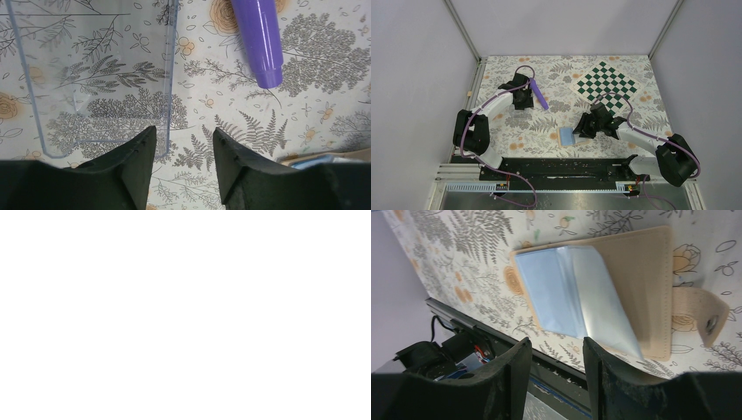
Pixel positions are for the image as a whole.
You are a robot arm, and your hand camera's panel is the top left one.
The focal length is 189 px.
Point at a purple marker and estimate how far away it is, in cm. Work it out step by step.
Location: (258, 40)
Edges: (245, 46), (279, 36)
Apparent size = √((279 - 245)² + (46 - 36)²) = 35 px
Real size ≈ 3.1 cm
Depth = focal length · real size / apparent size = 189 · 3.1 / 35 = 16.7 cm
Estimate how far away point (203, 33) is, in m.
0.179
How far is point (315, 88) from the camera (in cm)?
22.5
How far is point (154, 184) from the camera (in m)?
0.257
